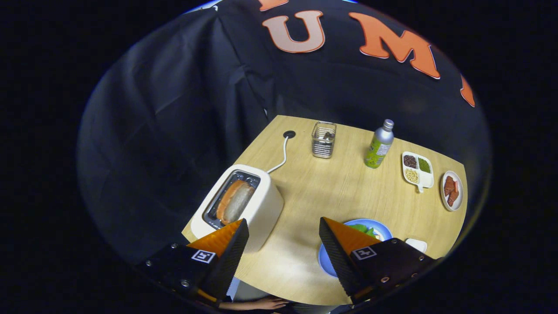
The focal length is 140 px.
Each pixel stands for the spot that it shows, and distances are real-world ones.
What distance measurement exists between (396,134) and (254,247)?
2.571 feet

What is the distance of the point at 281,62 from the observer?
0.608 meters

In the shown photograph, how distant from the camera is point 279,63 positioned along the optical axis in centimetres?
61.9

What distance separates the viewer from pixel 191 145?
70.5cm

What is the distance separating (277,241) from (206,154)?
735 mm

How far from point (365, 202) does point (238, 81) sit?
3.296 ft

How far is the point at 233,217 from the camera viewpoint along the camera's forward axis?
0.710 feet

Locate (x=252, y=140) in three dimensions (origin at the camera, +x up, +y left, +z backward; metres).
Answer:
(0.205, 0.243, -1.105)

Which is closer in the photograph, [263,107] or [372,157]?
[372,157]

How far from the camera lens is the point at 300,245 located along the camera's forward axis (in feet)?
1.050

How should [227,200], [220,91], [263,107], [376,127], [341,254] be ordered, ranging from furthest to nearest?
[263,107] → [220,91] → [376,127] → [227,200] → [341,254]

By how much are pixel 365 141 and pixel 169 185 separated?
39.08 inches

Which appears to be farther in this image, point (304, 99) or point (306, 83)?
point (304, 99)

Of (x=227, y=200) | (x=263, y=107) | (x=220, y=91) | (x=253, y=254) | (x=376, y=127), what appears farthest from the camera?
(x=263, y=107)

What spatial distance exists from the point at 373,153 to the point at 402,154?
18.3 centimetres

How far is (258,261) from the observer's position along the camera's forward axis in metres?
0.302

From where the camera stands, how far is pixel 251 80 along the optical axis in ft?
2.603

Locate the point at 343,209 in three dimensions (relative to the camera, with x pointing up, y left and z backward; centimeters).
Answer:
(-15.7, -17.6, -36.8)

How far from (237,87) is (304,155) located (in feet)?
2.329

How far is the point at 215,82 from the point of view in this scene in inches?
27.27

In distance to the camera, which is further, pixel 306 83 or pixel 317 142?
pixel 306 83

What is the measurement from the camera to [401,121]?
1.528 ft

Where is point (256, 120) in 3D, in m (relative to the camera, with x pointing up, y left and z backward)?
(0.361, 0.199, -1.012)
